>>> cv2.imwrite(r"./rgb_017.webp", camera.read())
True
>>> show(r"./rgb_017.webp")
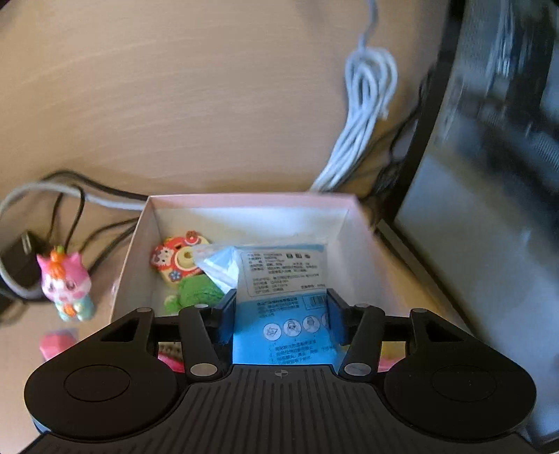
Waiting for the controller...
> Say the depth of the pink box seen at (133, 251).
roughly 7.0 in
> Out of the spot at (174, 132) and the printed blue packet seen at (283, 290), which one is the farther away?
the spot at (174, 132)
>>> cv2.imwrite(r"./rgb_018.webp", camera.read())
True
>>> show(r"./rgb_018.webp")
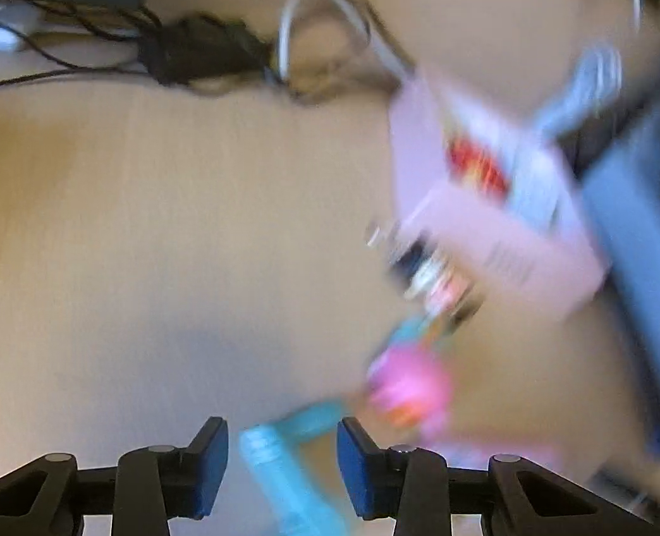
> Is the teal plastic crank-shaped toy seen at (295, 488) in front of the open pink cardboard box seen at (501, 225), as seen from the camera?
yes
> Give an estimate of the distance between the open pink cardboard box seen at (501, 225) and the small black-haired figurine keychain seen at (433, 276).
roughly 3.2 in
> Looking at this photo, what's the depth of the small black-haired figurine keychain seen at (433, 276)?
roughly 12.8 in
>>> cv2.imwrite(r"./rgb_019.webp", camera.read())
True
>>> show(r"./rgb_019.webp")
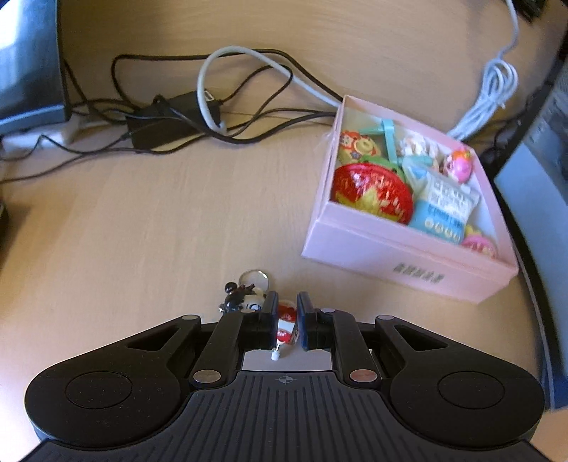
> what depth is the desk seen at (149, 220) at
roughly 8.7 in
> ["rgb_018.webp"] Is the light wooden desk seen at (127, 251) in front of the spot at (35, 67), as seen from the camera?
yes
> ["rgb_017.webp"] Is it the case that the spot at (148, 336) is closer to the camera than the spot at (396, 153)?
yes
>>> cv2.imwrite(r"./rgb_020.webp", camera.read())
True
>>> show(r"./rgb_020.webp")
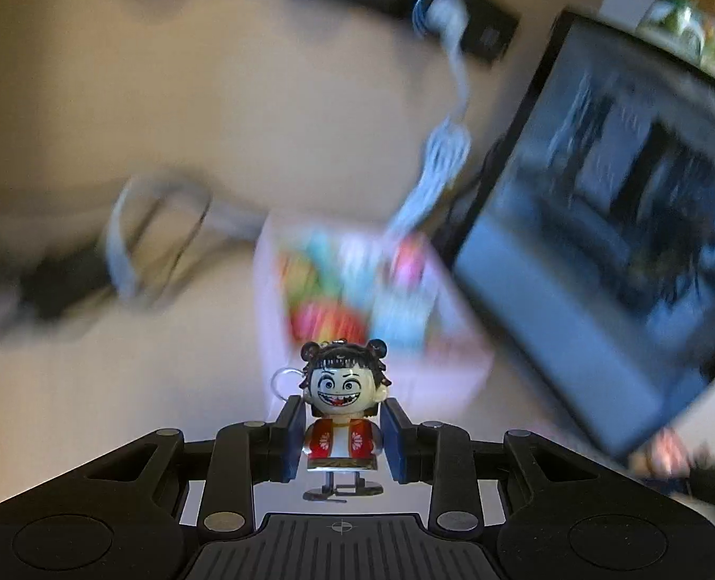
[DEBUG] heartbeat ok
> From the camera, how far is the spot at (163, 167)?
roughly 13.4 in
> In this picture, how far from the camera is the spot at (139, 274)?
roughly 14.6 in
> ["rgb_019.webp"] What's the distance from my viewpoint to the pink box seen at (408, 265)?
roughly 7.8 in
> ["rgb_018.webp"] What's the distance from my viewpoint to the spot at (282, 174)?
roughly 13.7 in
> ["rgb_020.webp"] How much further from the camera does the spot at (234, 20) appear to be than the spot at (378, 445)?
roughly 6.2 in
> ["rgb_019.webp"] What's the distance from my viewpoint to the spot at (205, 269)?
roughly 8.1 in
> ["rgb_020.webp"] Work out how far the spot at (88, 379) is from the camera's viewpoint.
roughly 10.4 in
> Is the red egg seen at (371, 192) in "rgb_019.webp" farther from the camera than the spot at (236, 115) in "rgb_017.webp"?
no
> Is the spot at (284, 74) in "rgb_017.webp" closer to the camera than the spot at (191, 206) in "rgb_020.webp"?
yes
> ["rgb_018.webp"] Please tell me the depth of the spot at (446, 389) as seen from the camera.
roughly 10.1 in
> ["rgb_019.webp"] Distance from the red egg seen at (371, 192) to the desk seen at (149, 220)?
roughly 7.6 in
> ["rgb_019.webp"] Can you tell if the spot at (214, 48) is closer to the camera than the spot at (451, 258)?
no
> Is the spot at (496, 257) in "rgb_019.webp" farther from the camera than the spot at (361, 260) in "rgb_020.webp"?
no
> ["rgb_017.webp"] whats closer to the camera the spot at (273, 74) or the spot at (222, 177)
the spot at (273, 74)
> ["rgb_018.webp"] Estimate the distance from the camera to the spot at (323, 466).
roughly 8.9 in
